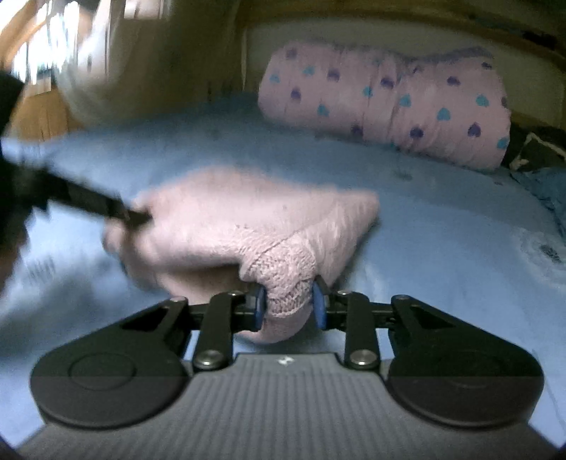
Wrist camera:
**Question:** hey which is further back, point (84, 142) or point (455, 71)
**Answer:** point (84, 142)

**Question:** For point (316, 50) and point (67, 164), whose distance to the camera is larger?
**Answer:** point (316, 50)

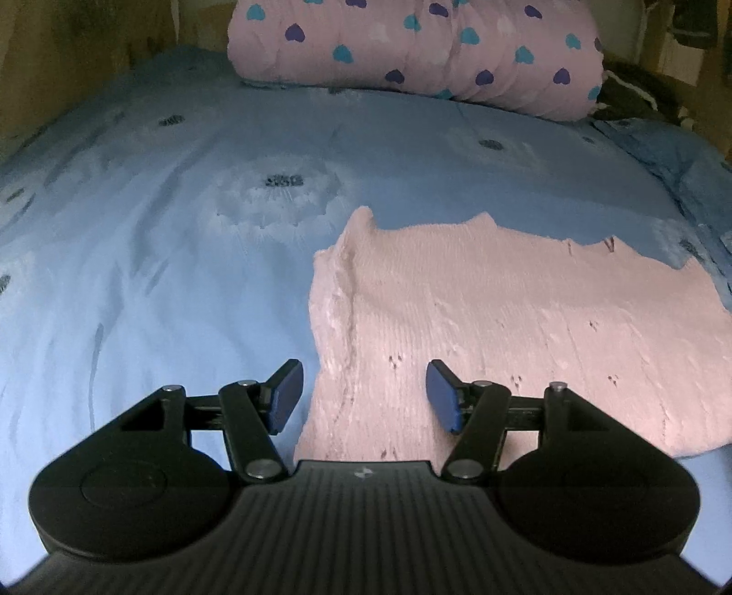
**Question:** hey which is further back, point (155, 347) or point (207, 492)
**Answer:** point (155, 347)

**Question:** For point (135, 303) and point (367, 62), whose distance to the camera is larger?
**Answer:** point (367, 62)

